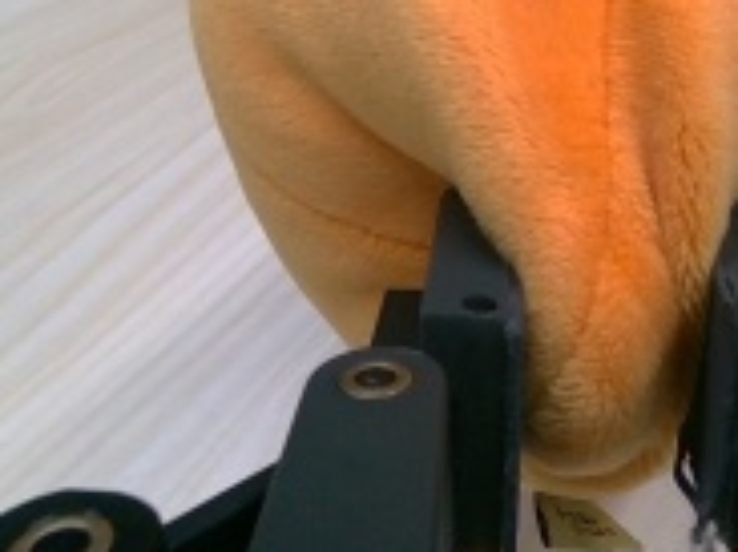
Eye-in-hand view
Which is closest to the camera between point (26,493) and point (6,231)? The closer one is point (26,493).
I'm trying to figure out how much farther back point (78,243) is than point (477,276). Any idea? Point (78,243) is farther by 207 millimetres.
Depth-wise, point (62,449) or point (393,2): which comes first? I'd say point (393,2).
Could you estimate how far point (183,26) is from the camera? 365 millimetres, roughly.
